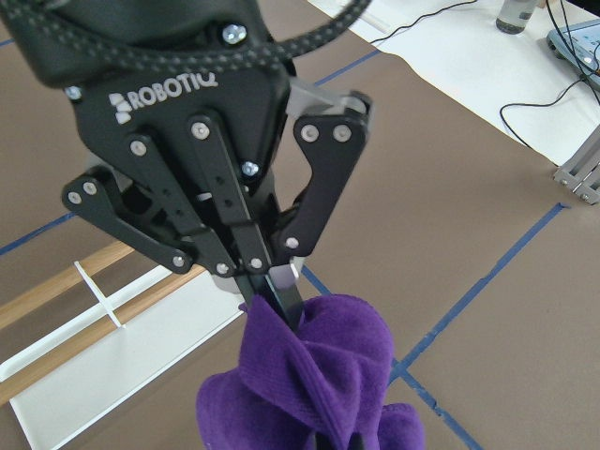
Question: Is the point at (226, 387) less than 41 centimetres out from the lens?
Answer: Yes

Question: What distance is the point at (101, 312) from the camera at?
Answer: 48.6 centimetres

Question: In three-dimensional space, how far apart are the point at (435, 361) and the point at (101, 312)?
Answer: 37.4 centimetres

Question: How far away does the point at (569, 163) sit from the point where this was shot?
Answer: 60.7 centimetres

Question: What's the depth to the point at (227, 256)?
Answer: 17.8 centimetres

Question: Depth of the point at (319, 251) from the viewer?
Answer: 54.4 centimetres

